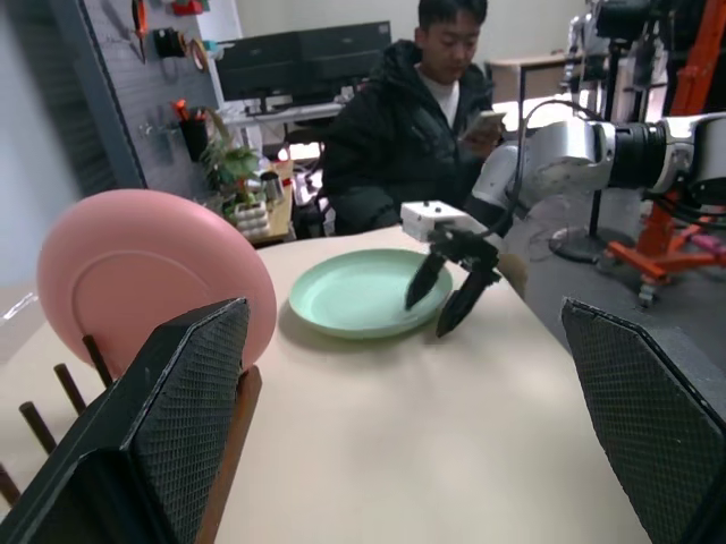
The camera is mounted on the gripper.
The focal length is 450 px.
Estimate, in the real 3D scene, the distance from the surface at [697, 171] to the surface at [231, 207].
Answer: The Euclidean distance from the surface at [697, 171] to the surface at [231, 207] measures 104.6 centimeters.
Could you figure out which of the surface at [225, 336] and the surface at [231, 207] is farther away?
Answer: Ranking the surface at [225, 336] and the surface at [231, 207] by depth, the farther comes out as the surface at [231, 207].
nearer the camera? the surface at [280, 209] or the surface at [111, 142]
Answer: Of the surface at [280, 209] and the surface at [111, 142], the one in front from the camera's view is the surface at [111, 142].
